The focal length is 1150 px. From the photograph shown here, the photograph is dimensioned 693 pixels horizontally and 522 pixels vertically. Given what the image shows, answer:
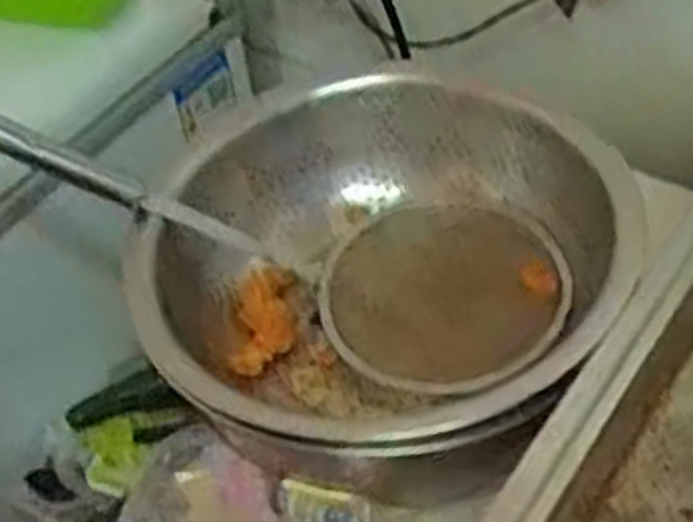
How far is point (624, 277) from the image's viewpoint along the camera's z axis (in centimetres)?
55.7

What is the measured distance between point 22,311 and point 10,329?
0.02 meters

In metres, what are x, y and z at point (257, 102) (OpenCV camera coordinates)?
(-0.055, -0.098, 0.715)

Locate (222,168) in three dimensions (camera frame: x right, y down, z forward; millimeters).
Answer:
(-76, -56, 703)

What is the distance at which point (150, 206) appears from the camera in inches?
25.90

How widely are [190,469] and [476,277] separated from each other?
0.20 m

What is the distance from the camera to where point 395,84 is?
2.327ft

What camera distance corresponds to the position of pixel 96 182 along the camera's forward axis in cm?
64.5

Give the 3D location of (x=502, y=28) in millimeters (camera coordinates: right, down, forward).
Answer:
(115, -171, 844)

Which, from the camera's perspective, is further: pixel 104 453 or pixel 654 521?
pixel 104 453

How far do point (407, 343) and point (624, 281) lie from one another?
15.3 centimetres

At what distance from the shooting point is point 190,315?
26.91 inches

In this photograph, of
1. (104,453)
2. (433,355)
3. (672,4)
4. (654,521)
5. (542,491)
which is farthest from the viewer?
(104,453)

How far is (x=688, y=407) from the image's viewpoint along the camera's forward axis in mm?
577

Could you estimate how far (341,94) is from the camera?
0.71 metres

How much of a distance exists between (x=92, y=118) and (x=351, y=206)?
0.36m

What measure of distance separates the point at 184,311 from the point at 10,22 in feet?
1.38

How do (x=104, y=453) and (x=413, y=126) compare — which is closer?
(x=413, y=126)

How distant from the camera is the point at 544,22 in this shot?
0.83 m

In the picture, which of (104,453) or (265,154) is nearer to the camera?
(265,154)

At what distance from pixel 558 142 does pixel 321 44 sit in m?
0.46

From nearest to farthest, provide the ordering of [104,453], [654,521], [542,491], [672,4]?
[542,491]
[654,521]
[672,4]
[104,453]

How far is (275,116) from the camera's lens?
0.71 m
